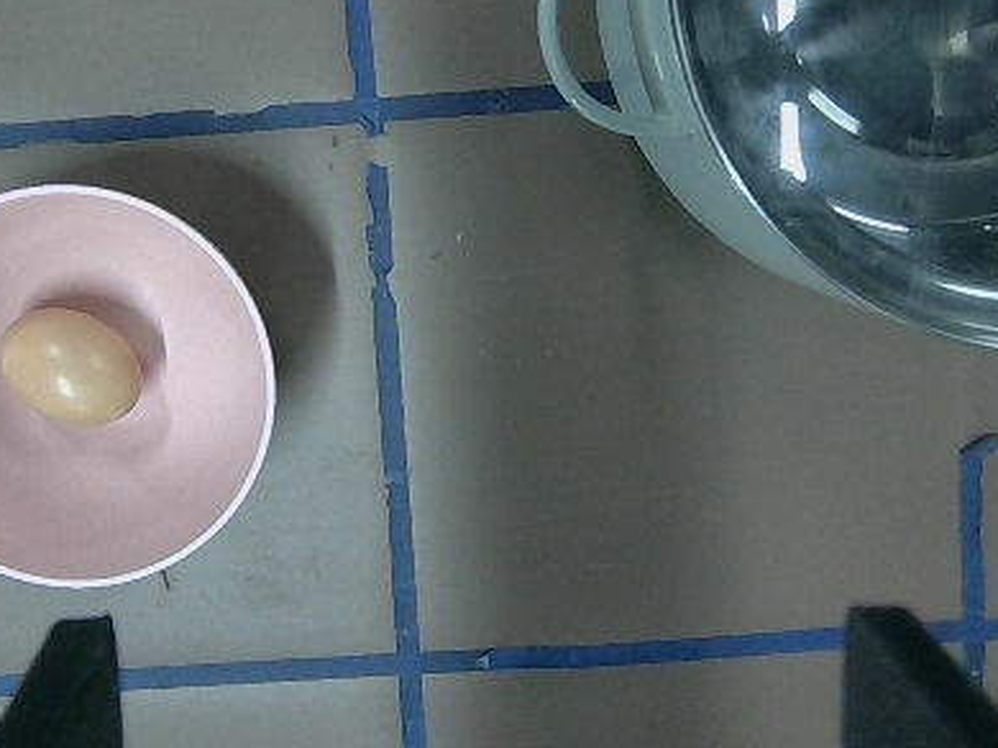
- lateral correction for the egg: left
- camera depth of the egg (meters): 0.457
